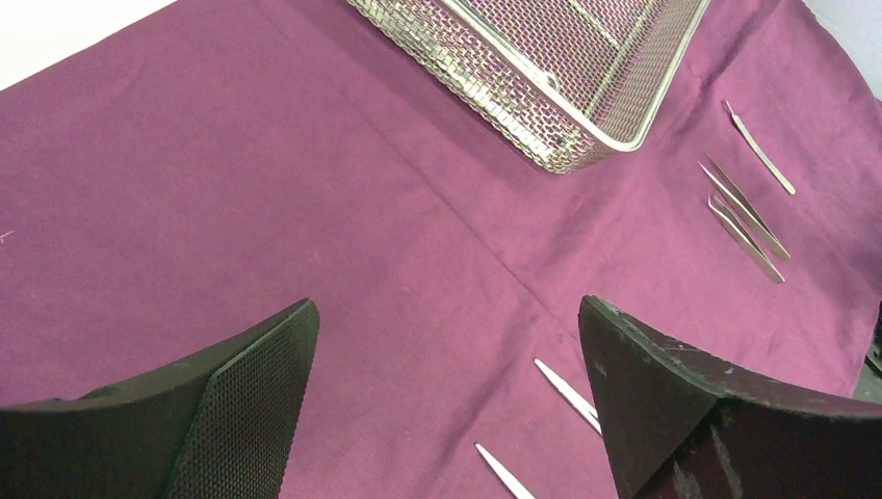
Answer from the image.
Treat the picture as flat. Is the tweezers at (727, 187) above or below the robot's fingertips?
above
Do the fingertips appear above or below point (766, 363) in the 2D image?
above
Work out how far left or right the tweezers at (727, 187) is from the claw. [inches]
10.5 in to the right
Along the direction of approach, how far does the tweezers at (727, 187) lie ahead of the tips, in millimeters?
241 mm
